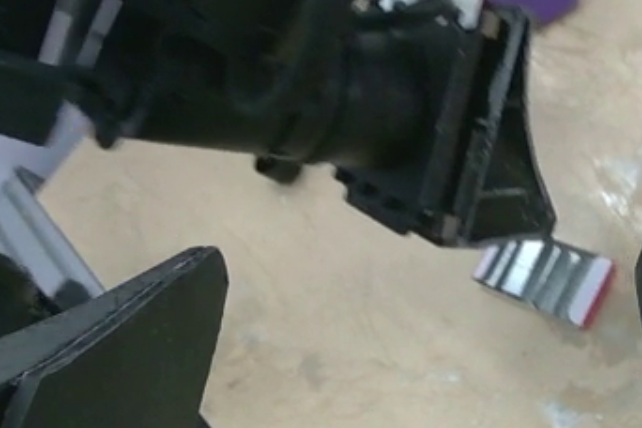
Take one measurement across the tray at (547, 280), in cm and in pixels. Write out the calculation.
Physical span ≈ 3.9 cm
Edge pixels: (530, 306), (558, 240)
Apparent span = √((558 − 530)² + (306 − 240)²) = 72 px
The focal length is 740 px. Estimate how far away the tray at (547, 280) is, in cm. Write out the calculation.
Depth = focal length × physical span / apparent span = 740 × 3.9 / 72 = 40.1 cm
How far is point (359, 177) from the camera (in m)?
0.309
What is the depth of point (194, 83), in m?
0.224
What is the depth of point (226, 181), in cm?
57.6
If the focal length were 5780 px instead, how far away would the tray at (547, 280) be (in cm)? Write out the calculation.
Depth = focal length × physical span / apparent span = 5780 × 3.9 / 72 = 313.1 cm
